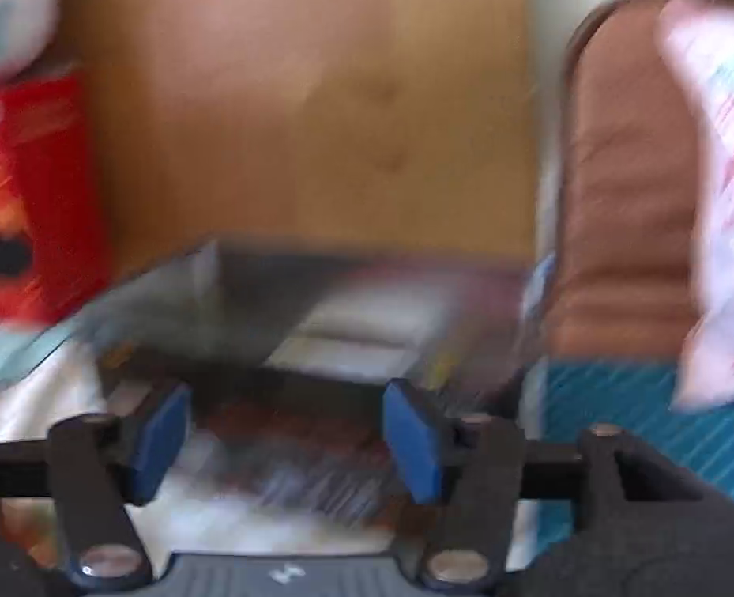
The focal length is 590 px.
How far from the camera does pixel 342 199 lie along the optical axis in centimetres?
43.6

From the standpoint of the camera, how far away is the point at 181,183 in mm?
458

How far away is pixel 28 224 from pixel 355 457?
32.7 cm

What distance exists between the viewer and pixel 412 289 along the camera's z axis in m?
0.326

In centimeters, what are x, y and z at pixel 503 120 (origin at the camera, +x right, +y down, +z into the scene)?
(9.3, -11.6, 37.3)

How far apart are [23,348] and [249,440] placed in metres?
0.254

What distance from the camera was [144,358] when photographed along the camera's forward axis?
9.65 inches

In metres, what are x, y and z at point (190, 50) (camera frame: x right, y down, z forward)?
(-0.130, -0.188, 0.403)

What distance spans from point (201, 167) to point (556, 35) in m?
0.287

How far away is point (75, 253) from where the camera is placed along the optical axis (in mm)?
452

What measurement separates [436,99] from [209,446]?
0.262m

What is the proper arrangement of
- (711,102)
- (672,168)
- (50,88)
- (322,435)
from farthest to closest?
1. (50,88)
2. (672,168)
3. (711,102)
4. (322,435)

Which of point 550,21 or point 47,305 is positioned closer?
point 550,21

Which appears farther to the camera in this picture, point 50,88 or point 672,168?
point 50,88

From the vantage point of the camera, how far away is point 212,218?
1.533ft

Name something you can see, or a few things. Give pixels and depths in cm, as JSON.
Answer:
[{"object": "box", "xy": [37, 205], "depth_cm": 40.2}, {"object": "tin", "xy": [266, 292], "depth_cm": 35.4}]

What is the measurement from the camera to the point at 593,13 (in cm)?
32.9

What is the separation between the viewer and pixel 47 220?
415 mm
